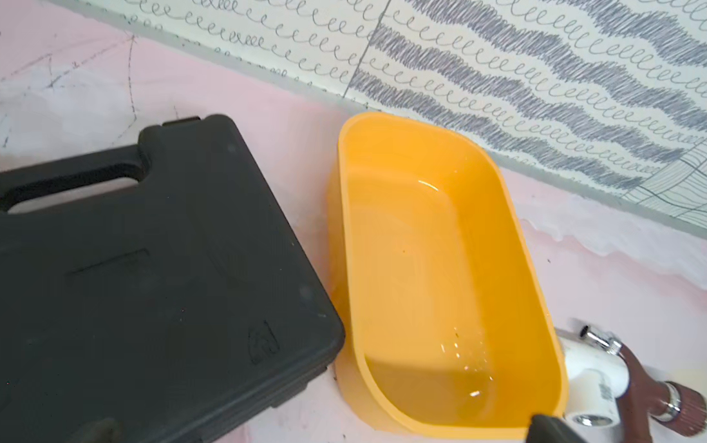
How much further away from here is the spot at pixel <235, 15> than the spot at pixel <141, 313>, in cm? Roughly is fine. About 20 centimetres
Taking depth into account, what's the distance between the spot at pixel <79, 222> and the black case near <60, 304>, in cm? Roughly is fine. About 5 centimetres
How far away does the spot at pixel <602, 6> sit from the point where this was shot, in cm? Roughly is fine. About 42 centimetres
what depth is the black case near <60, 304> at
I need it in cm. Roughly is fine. About 21 centimetres
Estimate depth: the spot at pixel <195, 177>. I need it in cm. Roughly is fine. About 28 centimetres
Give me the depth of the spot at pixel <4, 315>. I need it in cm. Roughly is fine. About 20 centimetres
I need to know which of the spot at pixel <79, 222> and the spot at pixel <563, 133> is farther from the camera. The spot at pixel <563, 133>
